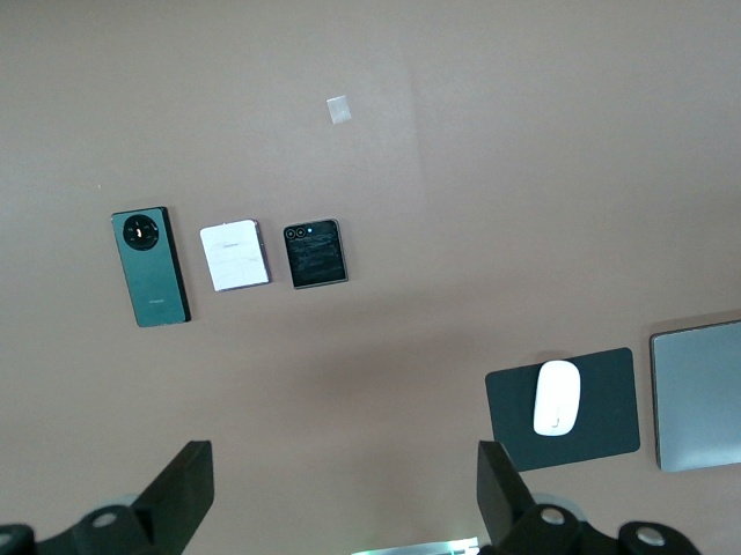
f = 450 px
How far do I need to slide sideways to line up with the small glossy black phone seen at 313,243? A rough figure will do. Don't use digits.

Left: seventy millimetres.

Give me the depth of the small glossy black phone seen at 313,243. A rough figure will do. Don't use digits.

Five hundred ninety millimetres.

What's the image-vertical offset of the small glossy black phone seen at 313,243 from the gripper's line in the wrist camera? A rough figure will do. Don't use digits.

Up: seventy-six millimetres.

